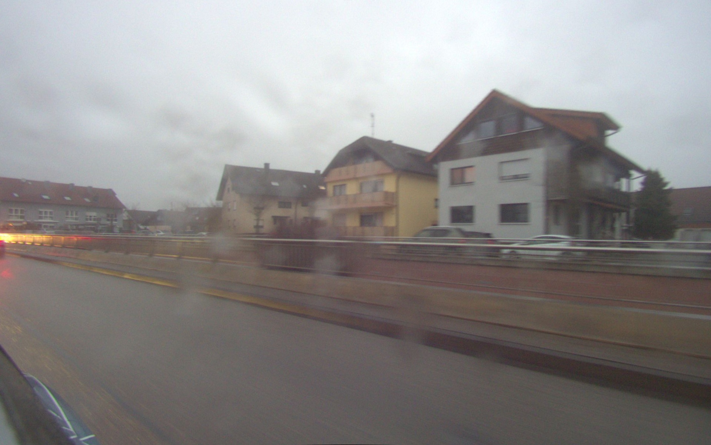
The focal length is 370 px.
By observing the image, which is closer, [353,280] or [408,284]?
[353,280]

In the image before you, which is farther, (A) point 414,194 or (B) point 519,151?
(A) point 414,194

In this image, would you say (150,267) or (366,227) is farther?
(366,227)

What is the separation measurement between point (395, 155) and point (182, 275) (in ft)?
84.8

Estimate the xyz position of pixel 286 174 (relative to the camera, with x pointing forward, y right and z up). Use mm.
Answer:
(60631, -10363, 7515)

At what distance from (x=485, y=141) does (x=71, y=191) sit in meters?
86.6

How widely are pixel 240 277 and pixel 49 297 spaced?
4.02m

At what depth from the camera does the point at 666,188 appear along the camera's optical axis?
4199 cm

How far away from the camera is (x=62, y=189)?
7718 centimetres

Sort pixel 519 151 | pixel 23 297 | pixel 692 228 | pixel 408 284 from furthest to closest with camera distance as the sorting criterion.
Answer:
pixel 692 228 > pixel 519 151 > pixel 408 284 > pixel 23 297

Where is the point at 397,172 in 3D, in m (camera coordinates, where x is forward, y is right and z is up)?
(30.81, 3.96, 3.94)

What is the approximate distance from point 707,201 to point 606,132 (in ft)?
131

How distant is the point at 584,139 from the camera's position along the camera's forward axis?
21.5 m

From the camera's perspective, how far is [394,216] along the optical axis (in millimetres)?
30585

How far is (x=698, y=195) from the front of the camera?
172 ft

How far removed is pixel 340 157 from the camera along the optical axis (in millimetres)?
35244

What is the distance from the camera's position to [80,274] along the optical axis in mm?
12240

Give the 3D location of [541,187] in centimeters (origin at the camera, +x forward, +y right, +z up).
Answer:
(2231, 1154, 201)

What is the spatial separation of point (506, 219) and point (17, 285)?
23.7m

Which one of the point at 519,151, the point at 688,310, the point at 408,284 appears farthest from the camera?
the point at 519,151

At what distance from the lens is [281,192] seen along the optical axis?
55.0 m

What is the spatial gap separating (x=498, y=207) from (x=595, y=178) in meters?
11.0

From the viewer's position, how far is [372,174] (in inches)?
1262
